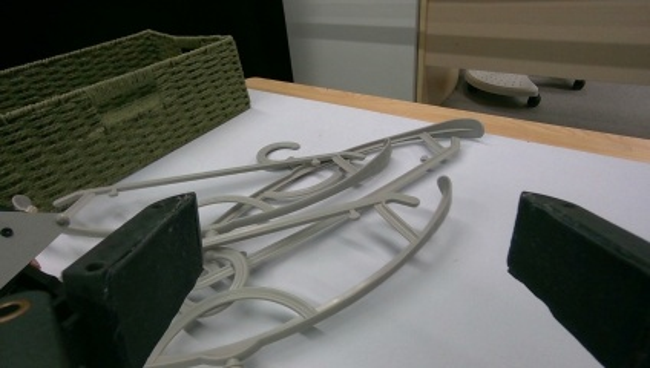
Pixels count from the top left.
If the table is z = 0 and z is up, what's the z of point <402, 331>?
roughly 0.0 cm

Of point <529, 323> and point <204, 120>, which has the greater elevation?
point <204, 120>

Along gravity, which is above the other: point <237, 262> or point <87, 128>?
point <87, 128>

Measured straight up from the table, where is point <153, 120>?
roughly 5.5 cm

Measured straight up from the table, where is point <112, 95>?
roughly 10.3 cm

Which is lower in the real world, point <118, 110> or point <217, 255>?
point <217, 255>

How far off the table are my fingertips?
roughly 15.5 cm

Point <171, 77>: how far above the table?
roughly 9.7 cm

